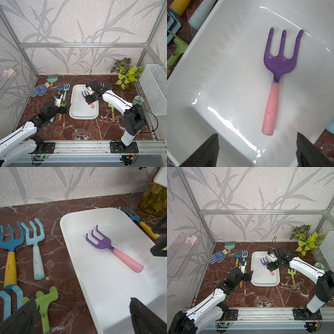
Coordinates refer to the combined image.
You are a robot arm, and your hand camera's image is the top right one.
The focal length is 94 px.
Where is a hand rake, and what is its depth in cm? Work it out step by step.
Pixel: (272, 104)
Endpoints: (262, 132), (286, 31)
Size in the image = √((286 − 262)² + (132 − 31)²) = 104 px
Physical size ≈ 20.8 cm
Depth = focal length × physical size / size in the image = 94 × 20.8 / 104 = 18.8 cm
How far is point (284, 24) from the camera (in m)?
0.21
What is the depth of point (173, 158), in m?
0.16
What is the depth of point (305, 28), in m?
0.20
